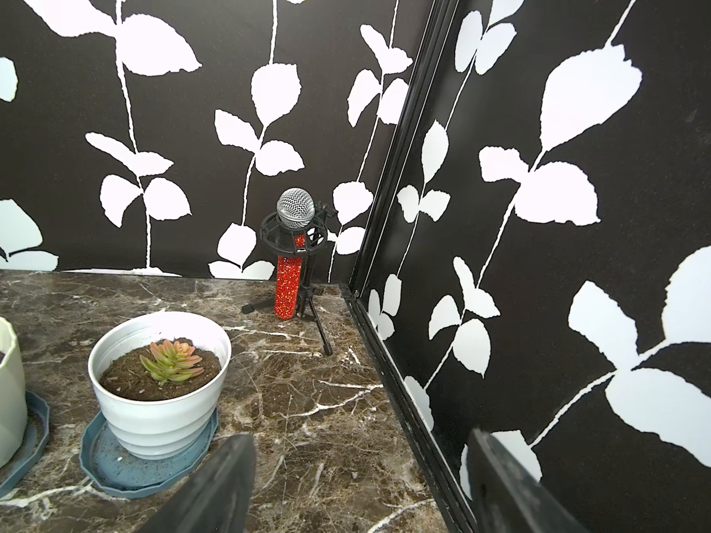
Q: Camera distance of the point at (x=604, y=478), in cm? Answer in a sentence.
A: The distance from the camera to the point at (x=604, y=478) is 30.2 cm.
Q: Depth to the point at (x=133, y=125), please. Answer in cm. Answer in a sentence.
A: The distance from the camera to the point at (x=133, y=125) is 49.1 cm.
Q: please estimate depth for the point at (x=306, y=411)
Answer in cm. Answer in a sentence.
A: The distance between the lens and the point at (x=306, y=411) is 44.6 cm.
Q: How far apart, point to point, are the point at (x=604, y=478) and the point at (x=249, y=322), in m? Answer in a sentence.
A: The estimated distance from the point at (x=249, y=322) to the point at (x=604, y=478) is 0.538 m.
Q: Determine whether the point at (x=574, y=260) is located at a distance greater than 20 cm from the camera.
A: yes
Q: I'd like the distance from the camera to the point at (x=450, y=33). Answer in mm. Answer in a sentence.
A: The camera is separated from the point at (x=450, y=33) by 543 mm.
